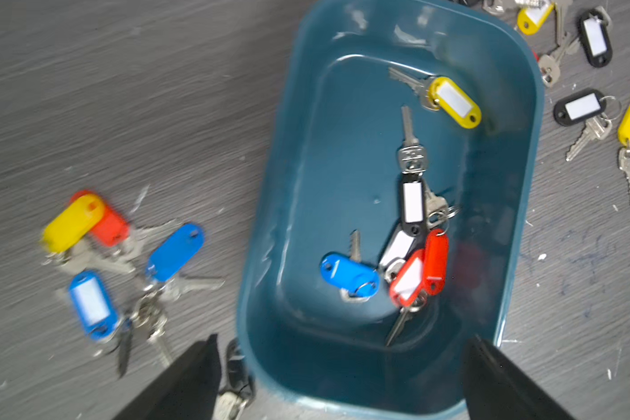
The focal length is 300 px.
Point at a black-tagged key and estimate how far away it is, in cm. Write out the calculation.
Location: (585, 104)
Edge pixels: (554, 118), (603, 96)
Size in pixels = sqrt((603 - 554)^2 + (118 - 96)^2) = 54 px
Actual size: about 5.0 cm
Distance from the camera = focal length * actual size / size in pixels = 300 * 5.0 / 54 = 27.8 cm
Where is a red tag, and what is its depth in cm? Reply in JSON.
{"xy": [436, 240], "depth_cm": 24.5}
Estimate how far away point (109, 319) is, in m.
0.225
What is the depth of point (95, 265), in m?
0.227
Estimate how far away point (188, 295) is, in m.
0.235
